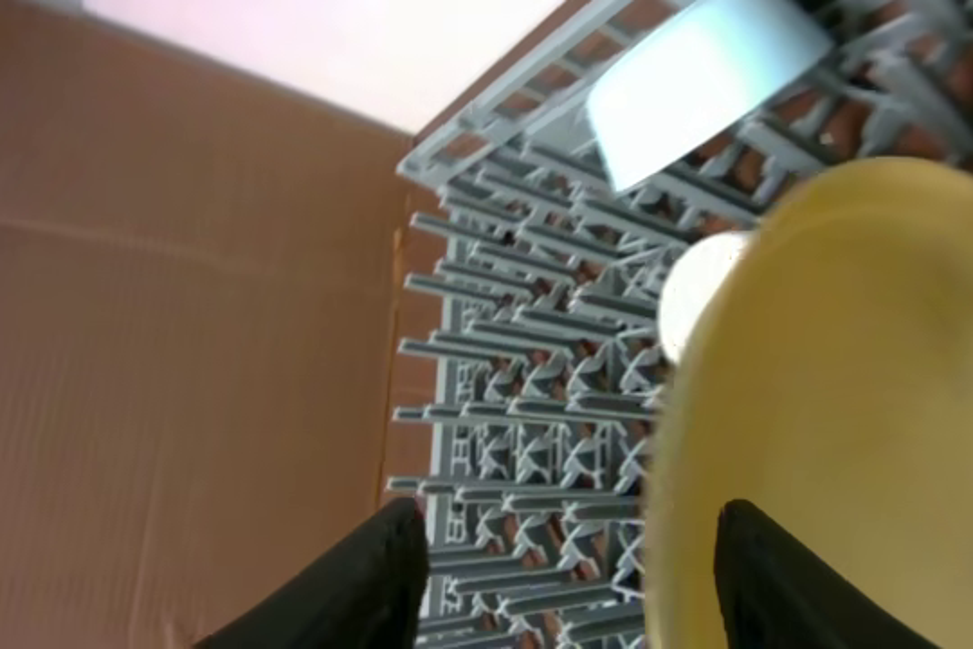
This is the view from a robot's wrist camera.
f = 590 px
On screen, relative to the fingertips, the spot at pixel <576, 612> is lower.
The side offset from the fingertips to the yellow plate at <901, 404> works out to 9.4 cm to the right.
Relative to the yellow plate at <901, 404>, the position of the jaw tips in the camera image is lower.
